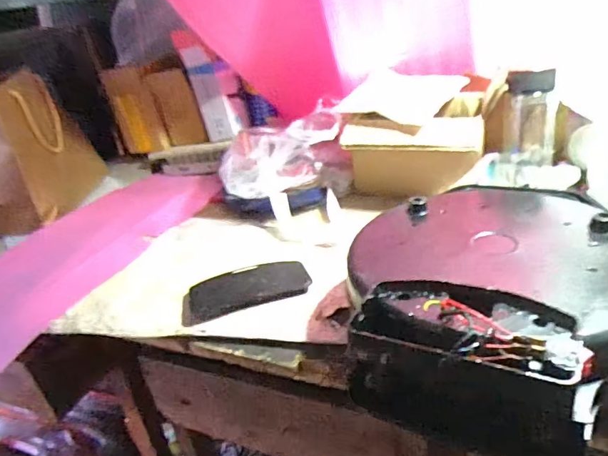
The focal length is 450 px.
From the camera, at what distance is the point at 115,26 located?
110.9cm

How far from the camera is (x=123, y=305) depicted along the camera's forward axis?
63.3cm

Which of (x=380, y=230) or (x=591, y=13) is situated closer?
(x=380, y=230)

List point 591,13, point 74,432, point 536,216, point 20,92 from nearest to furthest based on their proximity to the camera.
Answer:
point 536,216, point 591,13, point 20,92, point 74,432

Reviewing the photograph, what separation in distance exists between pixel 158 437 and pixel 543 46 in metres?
1.039

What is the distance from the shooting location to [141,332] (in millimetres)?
562

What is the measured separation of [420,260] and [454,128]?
1.073 feet

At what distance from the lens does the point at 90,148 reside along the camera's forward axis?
109.7 cm

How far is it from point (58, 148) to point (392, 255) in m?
0.824

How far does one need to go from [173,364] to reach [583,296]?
501 mm

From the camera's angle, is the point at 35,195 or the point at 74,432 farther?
the point at 74,432

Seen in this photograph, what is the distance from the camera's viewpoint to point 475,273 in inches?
16.92

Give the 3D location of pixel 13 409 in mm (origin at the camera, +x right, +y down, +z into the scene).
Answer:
(-714, 448, 1112)

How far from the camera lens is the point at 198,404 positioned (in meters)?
0.650

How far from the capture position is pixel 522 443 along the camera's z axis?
0.444 m

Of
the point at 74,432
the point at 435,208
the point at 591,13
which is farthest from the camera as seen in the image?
the point at 74,432

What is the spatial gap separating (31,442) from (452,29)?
130.3 cm

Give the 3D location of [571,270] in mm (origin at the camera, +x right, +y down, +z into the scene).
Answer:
(242, 39, 407)

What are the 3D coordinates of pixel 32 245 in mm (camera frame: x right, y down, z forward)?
(-532, 34, 888)

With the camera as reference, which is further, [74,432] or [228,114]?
[74,432]

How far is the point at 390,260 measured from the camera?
46.3cm

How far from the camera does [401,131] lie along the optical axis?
2.351ft

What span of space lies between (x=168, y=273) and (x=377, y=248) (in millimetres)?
353
